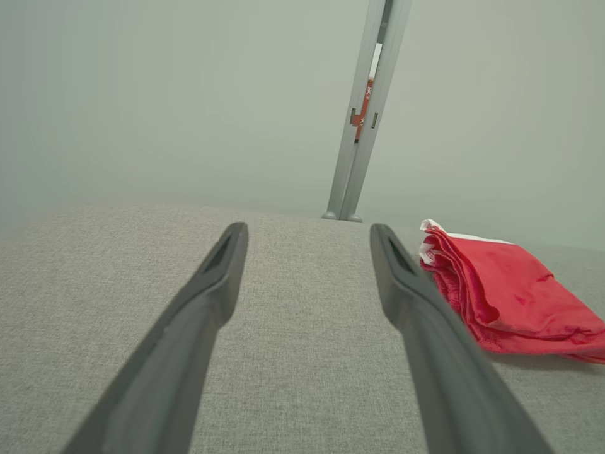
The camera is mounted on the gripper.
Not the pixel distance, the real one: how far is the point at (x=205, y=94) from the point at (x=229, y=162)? 15.8 cm.
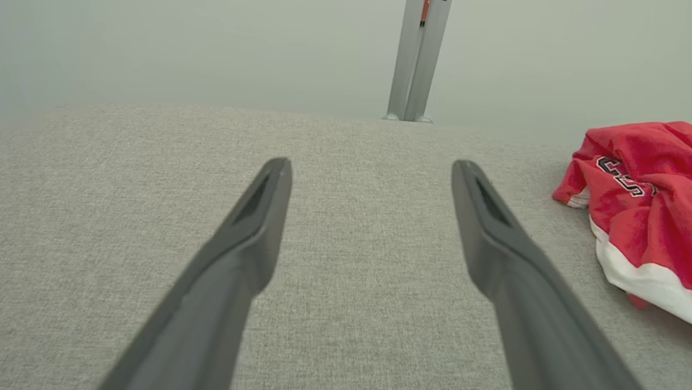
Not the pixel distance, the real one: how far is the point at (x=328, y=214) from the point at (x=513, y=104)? 63.2 cm.
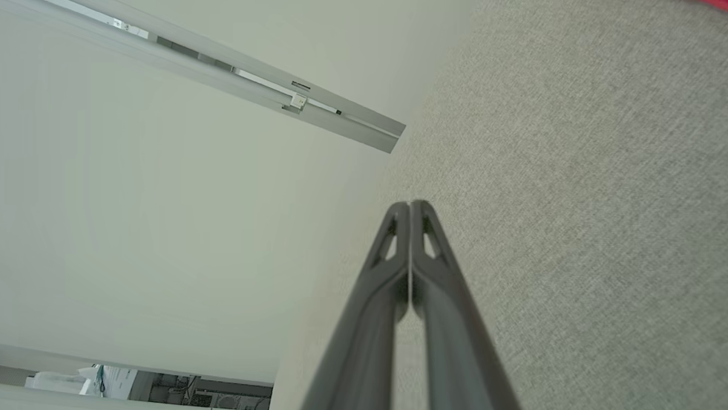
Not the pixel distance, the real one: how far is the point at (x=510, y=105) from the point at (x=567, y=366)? 16.9 cm.
